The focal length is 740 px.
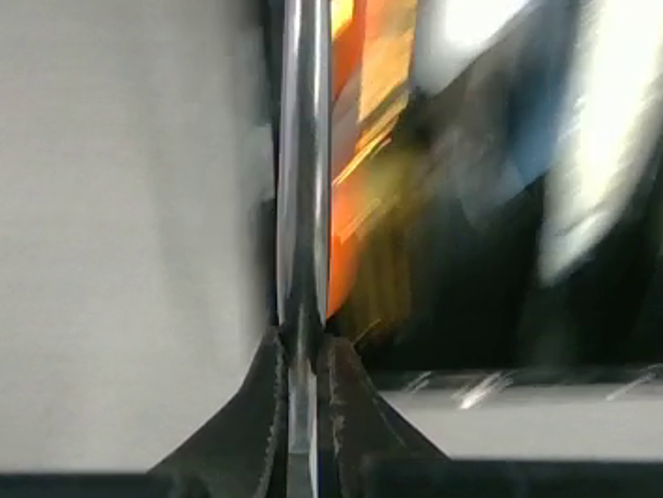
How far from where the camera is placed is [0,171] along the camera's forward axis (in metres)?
0.241

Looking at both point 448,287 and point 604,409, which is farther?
point 604,409

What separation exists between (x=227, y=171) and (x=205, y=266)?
4.1 cm

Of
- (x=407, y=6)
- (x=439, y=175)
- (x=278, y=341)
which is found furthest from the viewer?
(x=439, y=175)

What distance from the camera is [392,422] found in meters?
0.095

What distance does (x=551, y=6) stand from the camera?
196 millimetres

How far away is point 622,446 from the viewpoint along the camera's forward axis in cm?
34.5

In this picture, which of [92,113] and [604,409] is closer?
[92,113]

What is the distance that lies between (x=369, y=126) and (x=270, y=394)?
4.89 inches

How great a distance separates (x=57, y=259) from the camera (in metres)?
0.263

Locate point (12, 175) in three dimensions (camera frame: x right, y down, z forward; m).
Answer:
(-0.106, -0.024, 0.242)

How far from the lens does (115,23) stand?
0.215 meters

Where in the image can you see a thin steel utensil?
(306, 139)

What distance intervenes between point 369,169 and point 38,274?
13.0 cm

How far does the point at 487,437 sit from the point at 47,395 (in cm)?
19.3

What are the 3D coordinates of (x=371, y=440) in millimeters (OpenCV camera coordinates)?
(5, 23, 89)

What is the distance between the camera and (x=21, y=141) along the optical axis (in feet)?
0.772

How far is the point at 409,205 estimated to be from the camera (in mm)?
231
